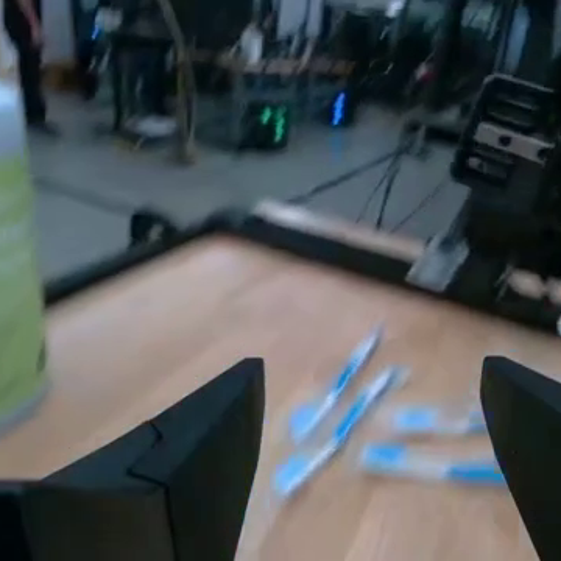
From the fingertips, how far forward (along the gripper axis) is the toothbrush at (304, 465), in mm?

190 mm or so.

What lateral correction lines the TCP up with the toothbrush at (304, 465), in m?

My estimate is 0.024 m left.

